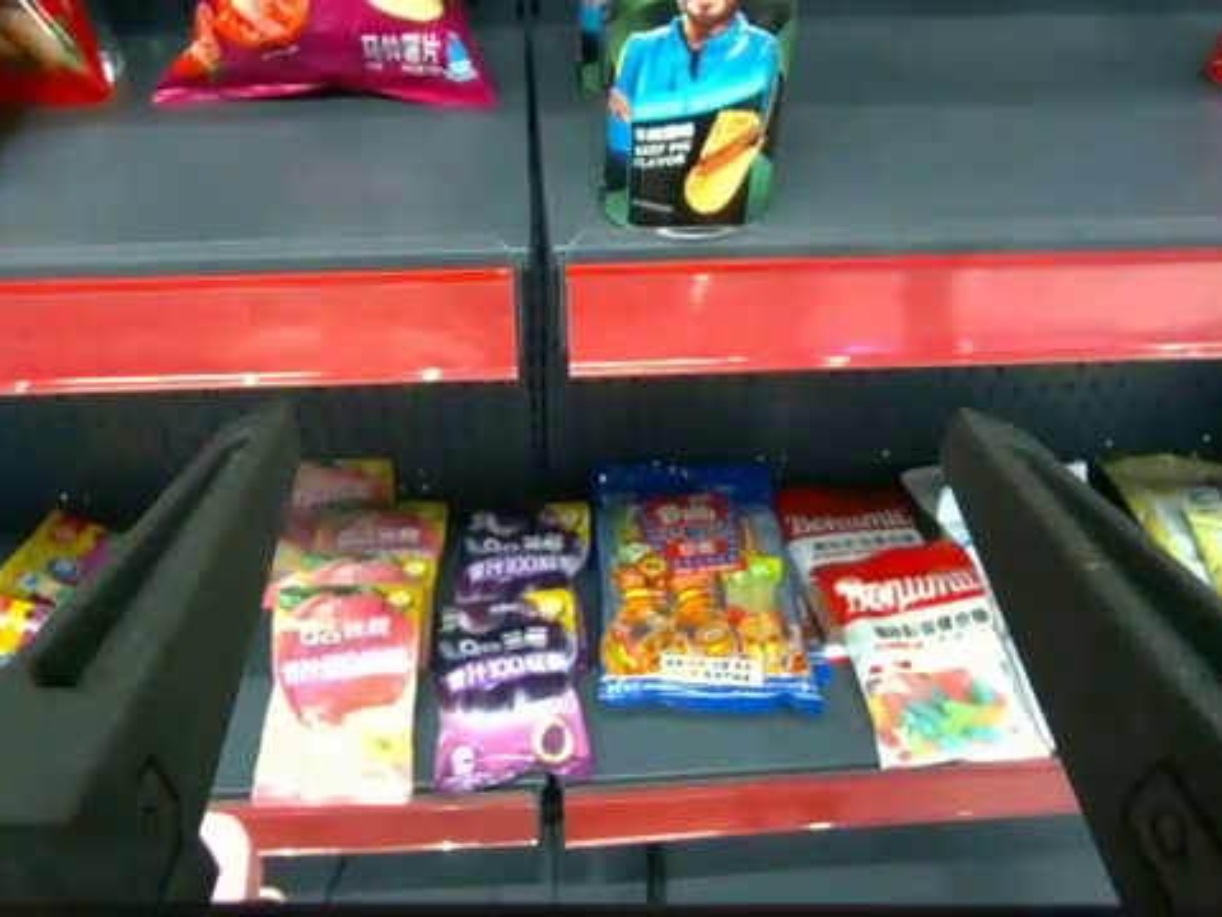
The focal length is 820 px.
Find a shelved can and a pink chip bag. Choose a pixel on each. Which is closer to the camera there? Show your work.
Shelved can: at (698, 52), depth ≈ 25.9 cm
Pink chip bag: at (273, 47), depth ≈ 39.3 cm
Depths: 25.9 < 39.3
Closer: shelved can
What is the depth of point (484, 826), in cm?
58.2
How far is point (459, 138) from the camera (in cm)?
37.6
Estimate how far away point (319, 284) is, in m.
0.287
